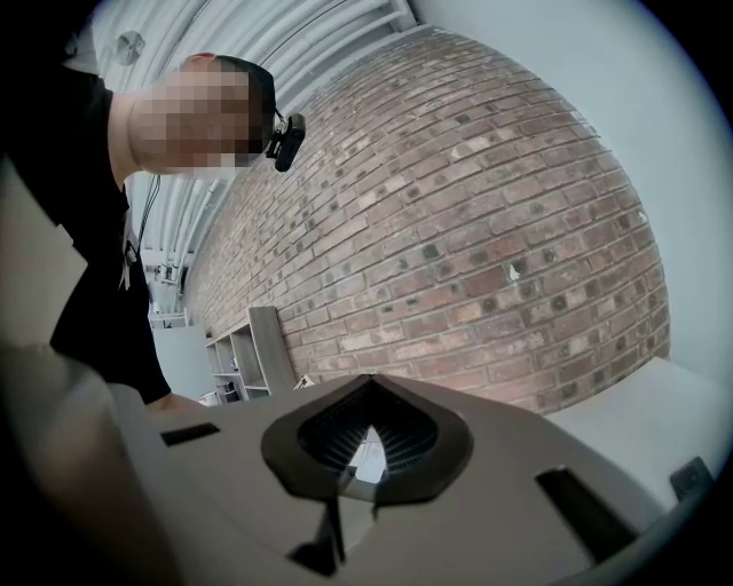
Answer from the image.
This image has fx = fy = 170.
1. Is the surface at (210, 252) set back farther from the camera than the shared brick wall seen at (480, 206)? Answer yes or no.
Yes
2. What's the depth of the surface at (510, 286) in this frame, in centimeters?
About 34.3 centimeters
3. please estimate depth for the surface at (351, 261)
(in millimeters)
About 542 millimeters
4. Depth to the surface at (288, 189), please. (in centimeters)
About 70.2 centimeters
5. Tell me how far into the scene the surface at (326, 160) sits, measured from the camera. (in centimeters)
About 59.1 centimeters
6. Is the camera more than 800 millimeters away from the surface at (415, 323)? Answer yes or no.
No
